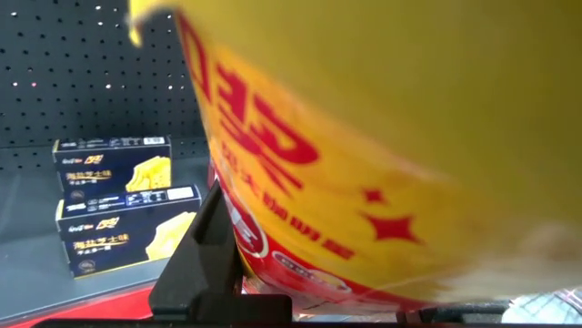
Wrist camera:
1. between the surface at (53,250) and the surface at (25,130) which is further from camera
the surface at (25,130)
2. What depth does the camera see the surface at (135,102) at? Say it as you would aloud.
fifty-two centimetres
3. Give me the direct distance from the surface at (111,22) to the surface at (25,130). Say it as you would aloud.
twenty-two centimetres
